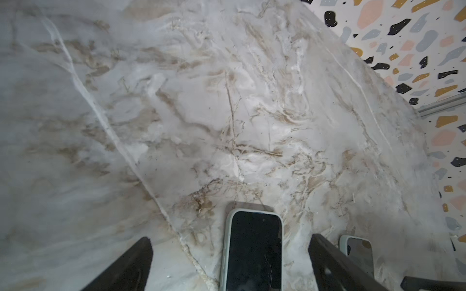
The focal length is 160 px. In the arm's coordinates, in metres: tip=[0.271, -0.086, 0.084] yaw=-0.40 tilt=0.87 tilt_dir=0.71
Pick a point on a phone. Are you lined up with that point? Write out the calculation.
Phone: at (253, 247)
Going straight down, the gripper lands at: (192, 226)
Error right in the image ≈ 0.068 m
Error up in the image ≈ -0.024 m
Image right, in the arm's axes = (cos(yaw), sin(yaw)) = (cos(-0.40), sin(-0.40)) = (0.921, -0.389)
Image up, in the arm's axes = (-sin(yaw), cos(yaw)) = (0.389, 0.921)
Move = error right × image right + error up × image up = 0.068 × (0.921, -0.389) + (-0.024) × (0.389, 0.921) = (0.053, -0.049) m
New position = tip + move = (0.271, -0.086) + (0.053, -0.049) = (0.324, -0.135) m
Length of the move = √(0.053² + (-0.049)²) = 0.072 m
Lined up (within 0.02 m)? 0.072 ≥ 0.02, so no
